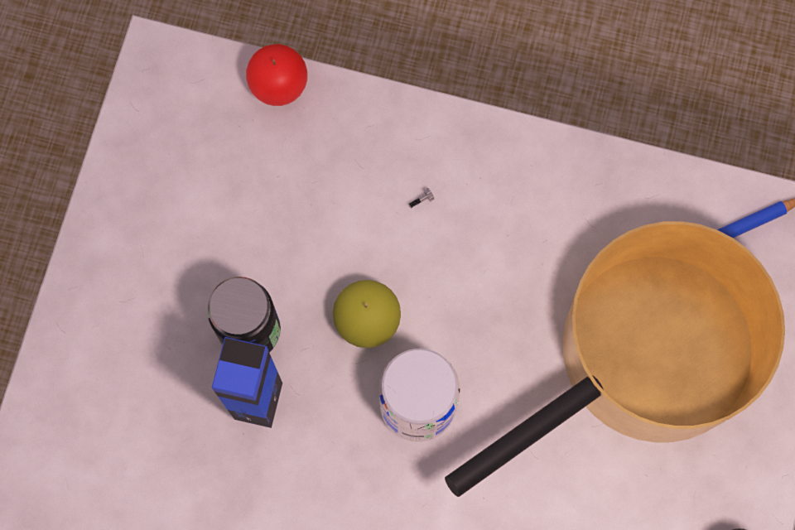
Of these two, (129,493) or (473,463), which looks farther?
(129,493)

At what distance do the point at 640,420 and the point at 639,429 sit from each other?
0.051m

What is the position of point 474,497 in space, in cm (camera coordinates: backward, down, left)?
(-147.4, 23.0, -7.7)

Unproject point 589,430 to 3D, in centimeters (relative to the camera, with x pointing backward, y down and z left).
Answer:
(-149.0, 16.5, -19.2)

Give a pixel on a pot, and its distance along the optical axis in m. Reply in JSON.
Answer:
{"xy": [657, 342], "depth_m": 1.508}

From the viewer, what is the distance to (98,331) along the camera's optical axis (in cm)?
151.6

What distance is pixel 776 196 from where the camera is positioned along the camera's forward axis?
155.1 centimetres

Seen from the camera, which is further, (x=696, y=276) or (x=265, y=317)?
(x=696, y=276)

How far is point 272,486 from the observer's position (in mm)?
1477

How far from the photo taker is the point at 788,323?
4.978 feet

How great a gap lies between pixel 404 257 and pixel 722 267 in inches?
12.64

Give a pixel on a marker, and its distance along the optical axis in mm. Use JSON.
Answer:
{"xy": [758, 219], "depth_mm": 1530}

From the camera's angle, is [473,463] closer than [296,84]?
Yes

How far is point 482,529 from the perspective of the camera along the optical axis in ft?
4.809

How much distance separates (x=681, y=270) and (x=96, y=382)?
0.605 meters

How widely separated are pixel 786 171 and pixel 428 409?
47.77 inches

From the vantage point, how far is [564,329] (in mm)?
1510

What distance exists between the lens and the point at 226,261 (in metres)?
1.535

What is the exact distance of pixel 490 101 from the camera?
2429 mm
